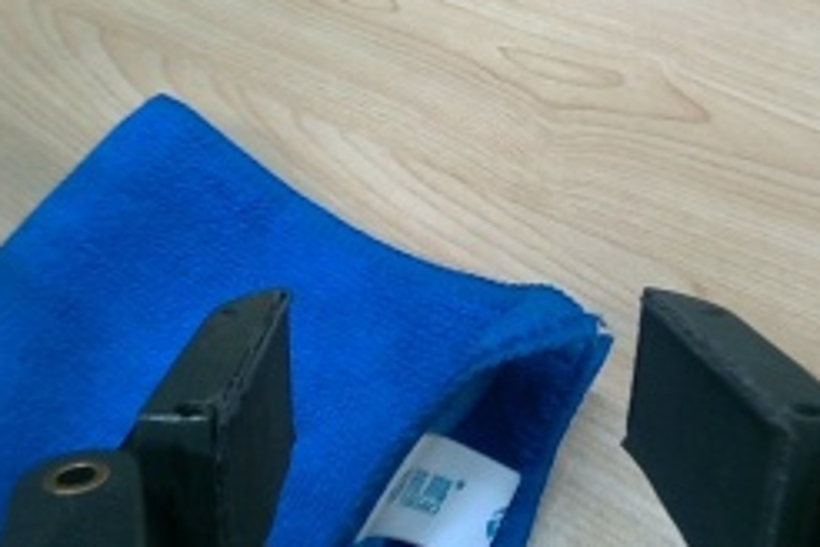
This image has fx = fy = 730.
What is the depth value of the small white sewn-in label, in centimeters? Format: JSON -> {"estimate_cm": 12.9}
Jaw opening for the small white sewn-in label, in centimeters? Format: JSON -> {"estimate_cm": 1.8}
What depth would a depth sensor at the camera report for the blue cloth, in centimeters? Format: JSON -> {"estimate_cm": 14.9}
